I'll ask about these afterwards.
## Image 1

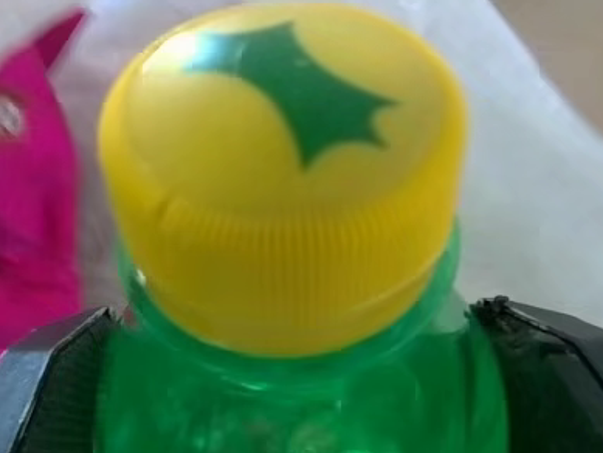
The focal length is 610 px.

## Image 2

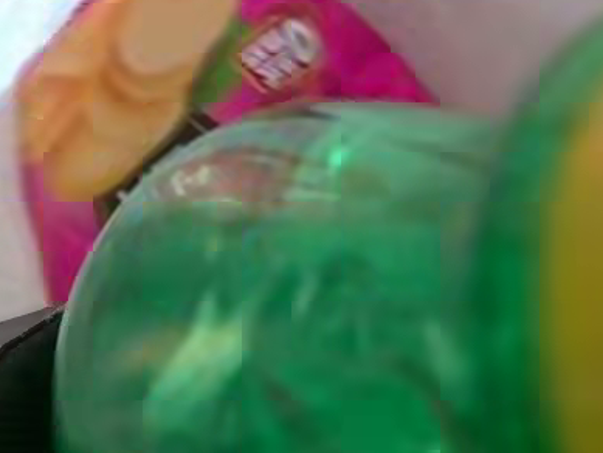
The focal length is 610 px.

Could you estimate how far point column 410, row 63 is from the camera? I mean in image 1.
67 millimetres
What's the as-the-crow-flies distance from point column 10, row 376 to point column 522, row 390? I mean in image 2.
59 millimetres
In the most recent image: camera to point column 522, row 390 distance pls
67 millimetres
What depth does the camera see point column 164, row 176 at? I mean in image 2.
85 millimetres
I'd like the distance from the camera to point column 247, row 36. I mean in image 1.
70 millimetres
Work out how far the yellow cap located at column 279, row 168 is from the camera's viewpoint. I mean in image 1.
59 millimetres
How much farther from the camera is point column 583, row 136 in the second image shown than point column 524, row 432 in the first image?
23 millimetres
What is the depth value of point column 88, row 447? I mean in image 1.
78 millimetres
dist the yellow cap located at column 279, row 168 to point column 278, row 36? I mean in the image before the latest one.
19 millimetres
